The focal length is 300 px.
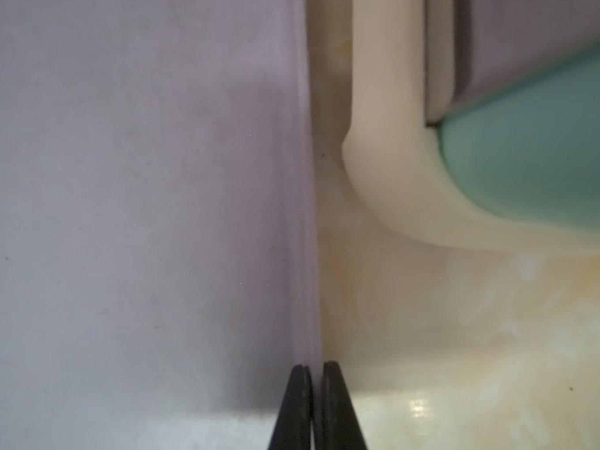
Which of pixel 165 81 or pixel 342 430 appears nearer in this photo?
pixel 342 430

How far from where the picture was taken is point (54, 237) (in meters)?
0.094

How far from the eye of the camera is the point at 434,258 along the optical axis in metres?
0.096

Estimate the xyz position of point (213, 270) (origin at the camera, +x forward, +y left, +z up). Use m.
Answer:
(0.096, 0.027, -0.013)

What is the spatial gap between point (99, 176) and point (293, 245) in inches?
2.39

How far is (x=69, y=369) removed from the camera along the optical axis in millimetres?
98

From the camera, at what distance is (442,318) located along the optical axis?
3.86 inches

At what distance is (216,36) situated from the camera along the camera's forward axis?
8.7cm

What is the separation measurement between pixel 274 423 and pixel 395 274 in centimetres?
6.1

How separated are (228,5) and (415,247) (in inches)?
3.52

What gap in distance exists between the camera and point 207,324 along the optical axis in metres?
0.098

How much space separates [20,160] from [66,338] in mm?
51

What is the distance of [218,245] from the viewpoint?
0.312 ft

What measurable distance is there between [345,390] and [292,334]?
24 mm

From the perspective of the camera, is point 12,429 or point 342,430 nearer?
point 342,430

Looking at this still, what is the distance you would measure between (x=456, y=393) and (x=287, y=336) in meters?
0.062

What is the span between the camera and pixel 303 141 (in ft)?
0.295

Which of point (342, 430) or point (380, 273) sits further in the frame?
point (380, 273)

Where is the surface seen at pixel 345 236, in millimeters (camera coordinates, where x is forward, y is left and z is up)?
(96, -15, -3)

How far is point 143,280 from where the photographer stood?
9.6 centimetres

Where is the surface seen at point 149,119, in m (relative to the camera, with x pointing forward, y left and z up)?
(0.091, 0.045, 0.029)
